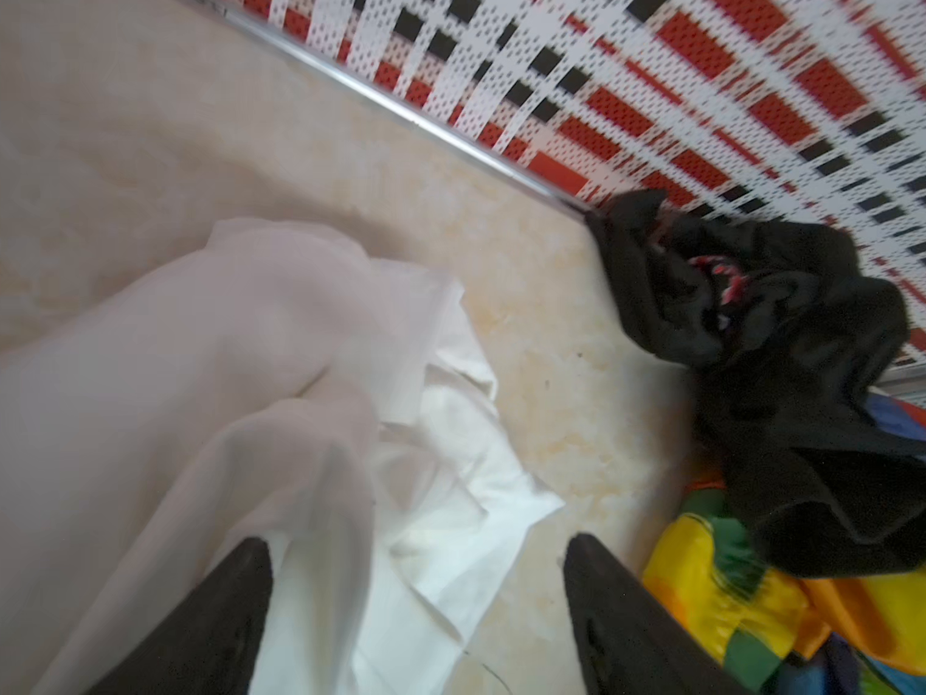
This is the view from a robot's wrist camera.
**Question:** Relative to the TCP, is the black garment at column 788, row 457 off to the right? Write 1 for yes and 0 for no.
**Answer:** 1

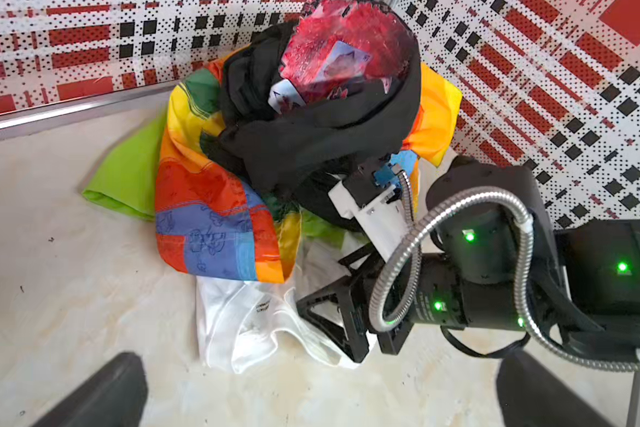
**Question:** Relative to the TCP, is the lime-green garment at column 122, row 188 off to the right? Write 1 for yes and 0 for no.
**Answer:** 0

